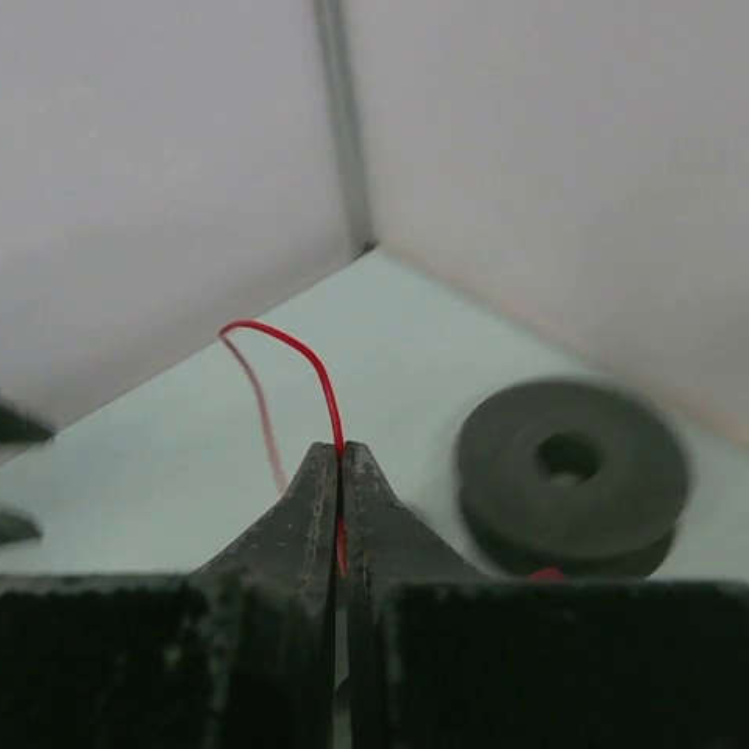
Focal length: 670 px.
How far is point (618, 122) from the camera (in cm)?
59.5
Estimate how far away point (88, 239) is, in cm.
77.8
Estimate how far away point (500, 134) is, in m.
0.709
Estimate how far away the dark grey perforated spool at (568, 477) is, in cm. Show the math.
Real span ≈ 18.8 cm
Opposite edges: (459, 477), (688, 477)
Apparent span = 688 - 459 = 229 px
Depth = focal length · real span / apparent span = 670 · 18.8 / 229 = 55.0 cm
